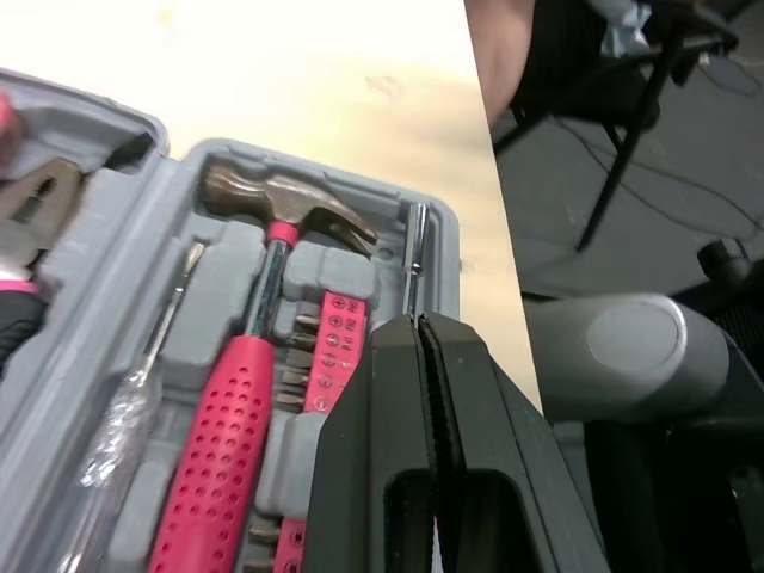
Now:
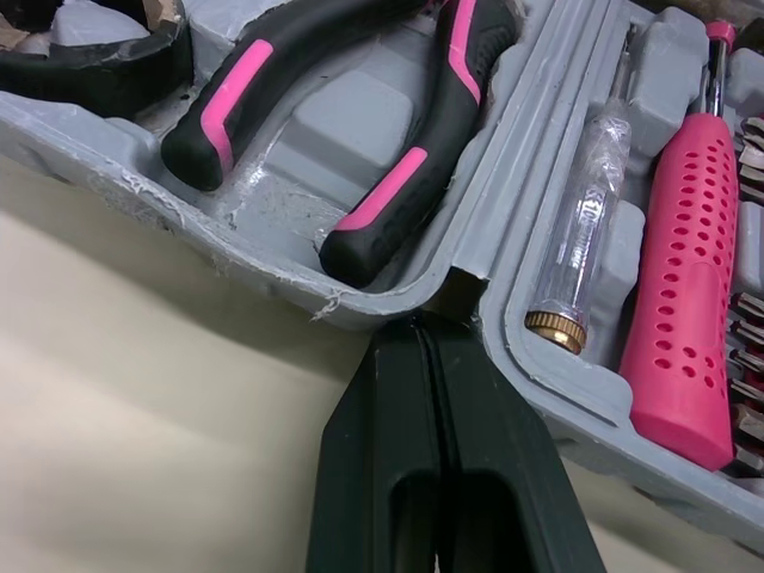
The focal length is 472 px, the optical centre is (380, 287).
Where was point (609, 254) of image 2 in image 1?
[115, 538]
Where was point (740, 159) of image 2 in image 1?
[283, 367]
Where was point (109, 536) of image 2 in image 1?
out of view
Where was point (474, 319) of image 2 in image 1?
out of view
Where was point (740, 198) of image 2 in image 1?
[284, 403]
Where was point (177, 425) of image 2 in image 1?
out of view
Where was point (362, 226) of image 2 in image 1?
out of view
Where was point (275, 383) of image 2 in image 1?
out of view
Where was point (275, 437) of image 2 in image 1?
out of view
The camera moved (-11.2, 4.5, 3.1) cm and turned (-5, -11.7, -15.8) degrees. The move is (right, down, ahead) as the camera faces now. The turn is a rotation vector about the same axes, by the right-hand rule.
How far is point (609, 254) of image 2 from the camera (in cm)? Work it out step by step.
Same point in image 1: (115, 538)
Lens distortion: small
With the camera's turn undone = (115, 538) rotated by (5, 11.7, 15.8) degrees = (192, 409)
Disparity in x = 192 - 609 = -417 px
Pixels from centre = 192 - 380 = -188 px
Depth = (focal length × move right - pixels from centre × move ahead) / disparity = (472 × (-11.2) - (-188) × 3.1) / (-417) = (-5286.4 - (-582.8)) / (-417) = -4703.6 / (-417) = 11.3 cm
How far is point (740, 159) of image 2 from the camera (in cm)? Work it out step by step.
Same point in image 1: (283, 367)
Lens distortion: small
With the camera's turn undone = (283, 367) rotated by (5, 11.7, 15.8) degrees = (368, 309)
Disparity in x = 368 - 740 = -372 px
Pixels from centre = 368 - 380 = -12 px
Depth = (focal length × move right - pixels from centre × move ahead) / disparity = (472 × (-11.2) - (-12) × 3.1) / (-372) = (-5286.4 - (-37.2)) / (-372) = -5249.2 / (-372) = 14.1 cm
